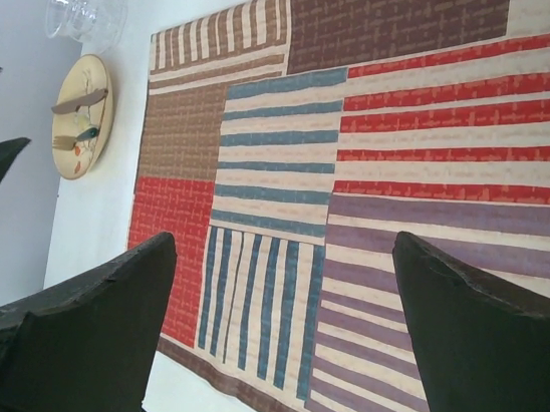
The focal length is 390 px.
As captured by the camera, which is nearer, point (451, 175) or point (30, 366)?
point (30, 366)

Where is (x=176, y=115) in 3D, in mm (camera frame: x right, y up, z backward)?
(-120, 110, -478)

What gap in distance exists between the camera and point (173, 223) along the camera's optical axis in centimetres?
46.2

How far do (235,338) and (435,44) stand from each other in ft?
0.993

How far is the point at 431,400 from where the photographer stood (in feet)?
0.368

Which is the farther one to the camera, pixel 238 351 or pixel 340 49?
pixel 238 351

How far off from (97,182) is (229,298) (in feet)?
1.111

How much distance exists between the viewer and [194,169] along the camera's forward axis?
0.445m

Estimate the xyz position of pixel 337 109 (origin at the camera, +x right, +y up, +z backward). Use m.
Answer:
(0.052, 0.079, -0.318)

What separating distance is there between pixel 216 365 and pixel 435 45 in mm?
343

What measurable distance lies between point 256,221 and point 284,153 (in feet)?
0.227

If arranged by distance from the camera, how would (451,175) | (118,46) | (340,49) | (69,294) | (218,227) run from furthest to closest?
(118,46), (218,227), (340,49), (451,175), (69,294)

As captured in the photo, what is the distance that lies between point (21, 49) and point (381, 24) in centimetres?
67.2

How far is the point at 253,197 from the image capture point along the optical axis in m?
0.377

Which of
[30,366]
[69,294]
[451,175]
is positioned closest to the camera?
[30,366]

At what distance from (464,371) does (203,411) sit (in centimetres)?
37.3

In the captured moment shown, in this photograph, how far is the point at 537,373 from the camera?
64mm

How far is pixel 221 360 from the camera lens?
15.28 inches

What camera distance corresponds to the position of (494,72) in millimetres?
240

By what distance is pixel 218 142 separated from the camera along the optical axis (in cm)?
41.9

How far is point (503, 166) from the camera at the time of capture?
0.764ft

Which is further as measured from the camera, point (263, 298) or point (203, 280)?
point (203, 280)

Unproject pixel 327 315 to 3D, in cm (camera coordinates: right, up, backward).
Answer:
(4.2, -8.6, -31.0)
